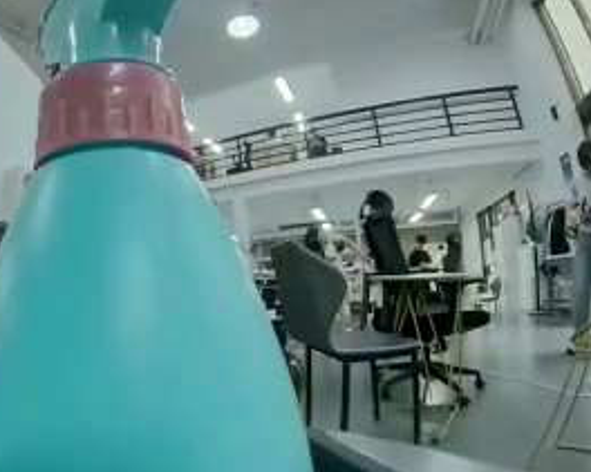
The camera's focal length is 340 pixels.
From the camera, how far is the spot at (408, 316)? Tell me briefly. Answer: That's 1.63 m.
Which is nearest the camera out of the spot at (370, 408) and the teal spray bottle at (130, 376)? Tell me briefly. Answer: the teal spray bottle at (130, 376)
